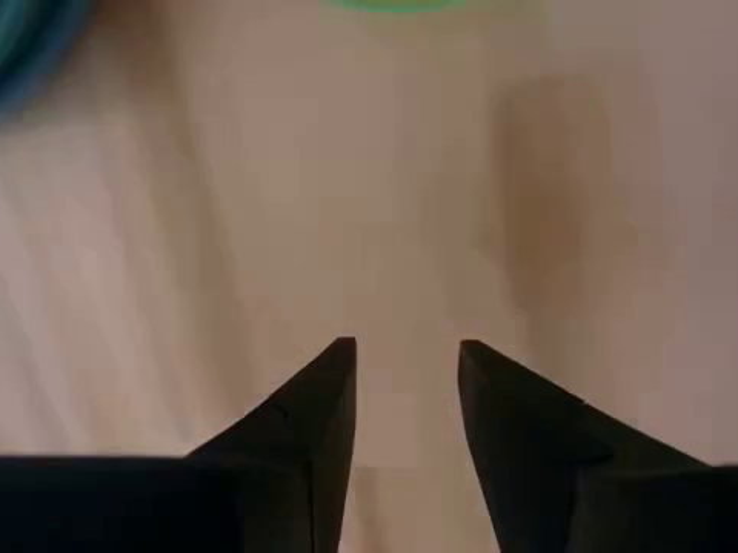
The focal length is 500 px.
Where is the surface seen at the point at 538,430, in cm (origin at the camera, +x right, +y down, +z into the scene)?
(2.3, 2.1, 6.8)

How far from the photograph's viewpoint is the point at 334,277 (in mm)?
182

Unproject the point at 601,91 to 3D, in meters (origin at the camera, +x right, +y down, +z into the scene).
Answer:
(0.066, -0.052, 0.140)

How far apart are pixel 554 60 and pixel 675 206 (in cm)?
5.5

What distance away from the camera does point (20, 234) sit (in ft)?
0.744

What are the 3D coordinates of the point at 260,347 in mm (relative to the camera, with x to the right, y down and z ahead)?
(-44, 29, 201)

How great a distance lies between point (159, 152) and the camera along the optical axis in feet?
0.629

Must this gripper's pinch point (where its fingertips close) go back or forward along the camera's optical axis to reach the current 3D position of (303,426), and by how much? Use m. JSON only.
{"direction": "back", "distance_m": 0.043}

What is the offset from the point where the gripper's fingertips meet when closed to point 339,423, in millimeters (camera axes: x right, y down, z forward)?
(-15, 2, -34)

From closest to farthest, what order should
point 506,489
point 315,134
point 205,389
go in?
1. point 506,489
2. point 315,134
3. point 205,389

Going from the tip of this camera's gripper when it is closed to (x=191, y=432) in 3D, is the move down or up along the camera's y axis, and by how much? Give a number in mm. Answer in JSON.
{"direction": "down", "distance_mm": 51}

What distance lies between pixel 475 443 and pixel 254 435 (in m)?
0.048

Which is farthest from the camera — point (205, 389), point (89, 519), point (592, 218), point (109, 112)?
point (205, 389)

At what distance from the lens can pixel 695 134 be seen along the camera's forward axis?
136mm

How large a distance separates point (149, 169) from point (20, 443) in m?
0.182

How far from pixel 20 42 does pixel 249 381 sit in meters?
0.150

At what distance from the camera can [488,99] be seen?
0.150m

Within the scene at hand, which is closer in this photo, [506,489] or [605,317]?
[506,489]

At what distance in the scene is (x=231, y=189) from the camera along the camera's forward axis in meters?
0.186

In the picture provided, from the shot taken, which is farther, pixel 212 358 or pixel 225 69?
pixel 212 358

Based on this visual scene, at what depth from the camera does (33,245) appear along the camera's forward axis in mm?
226

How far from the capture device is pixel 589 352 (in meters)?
0.161

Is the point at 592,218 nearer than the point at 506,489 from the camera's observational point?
No

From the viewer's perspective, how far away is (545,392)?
0.079 metres

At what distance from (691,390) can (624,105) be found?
90mm

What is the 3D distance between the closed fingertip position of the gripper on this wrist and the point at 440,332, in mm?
67

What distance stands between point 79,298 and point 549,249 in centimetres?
20.2
